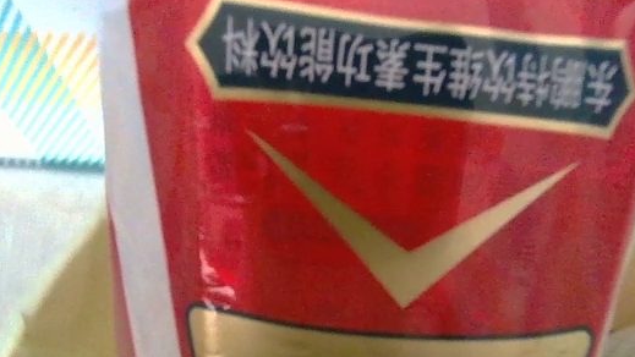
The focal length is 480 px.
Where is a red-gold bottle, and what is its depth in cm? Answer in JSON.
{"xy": [382, 153], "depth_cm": 5.1}
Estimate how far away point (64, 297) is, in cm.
14.2
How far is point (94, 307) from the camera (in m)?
0.15
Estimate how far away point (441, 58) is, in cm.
5.0
